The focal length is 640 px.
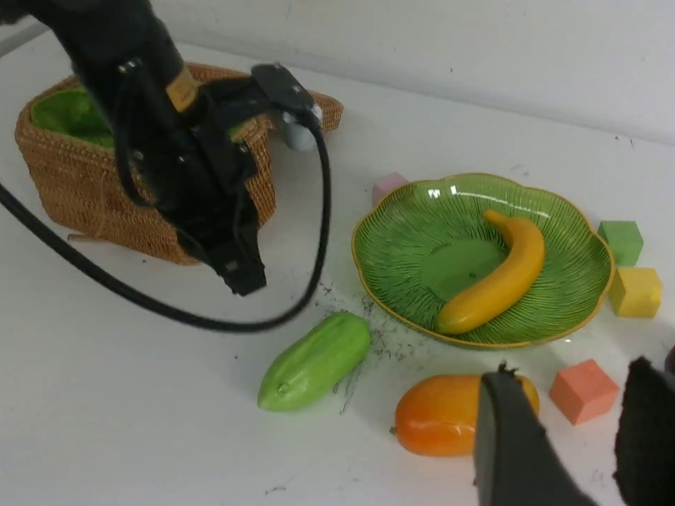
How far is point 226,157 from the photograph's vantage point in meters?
0.40

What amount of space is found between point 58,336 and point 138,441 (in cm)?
15.7

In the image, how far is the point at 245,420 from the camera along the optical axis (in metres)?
0.55

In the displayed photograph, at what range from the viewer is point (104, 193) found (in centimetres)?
64.7

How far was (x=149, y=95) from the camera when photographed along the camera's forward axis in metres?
0.35

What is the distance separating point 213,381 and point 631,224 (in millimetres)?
451

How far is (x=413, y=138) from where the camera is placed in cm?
85.7

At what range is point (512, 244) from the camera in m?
0.66

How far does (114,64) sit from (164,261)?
1.240 feet

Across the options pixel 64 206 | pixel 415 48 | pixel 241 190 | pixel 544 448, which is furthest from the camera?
pixel 415 48

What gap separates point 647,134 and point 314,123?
1.936 feet

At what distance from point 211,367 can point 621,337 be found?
381mm

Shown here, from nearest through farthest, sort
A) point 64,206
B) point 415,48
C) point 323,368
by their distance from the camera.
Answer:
point 323,368 < point 64,206 < point 415,48

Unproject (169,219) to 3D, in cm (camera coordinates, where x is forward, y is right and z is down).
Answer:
(39.7, -10.5, -2.1)

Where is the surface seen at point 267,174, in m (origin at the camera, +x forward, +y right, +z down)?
(0.687, -0.075, -0.085)

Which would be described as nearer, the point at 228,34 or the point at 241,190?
the point at 241,190

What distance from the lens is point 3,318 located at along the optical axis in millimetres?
640

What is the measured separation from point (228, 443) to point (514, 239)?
0.35 metres

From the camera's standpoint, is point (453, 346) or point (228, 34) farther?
point (228, 34)

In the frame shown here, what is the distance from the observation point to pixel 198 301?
25.42 inches

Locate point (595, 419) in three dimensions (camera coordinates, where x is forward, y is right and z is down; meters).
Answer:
(0.539, 0.215, 0.139)

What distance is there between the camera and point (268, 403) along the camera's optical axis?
52.5 centimetres

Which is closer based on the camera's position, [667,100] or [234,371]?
[234,371]
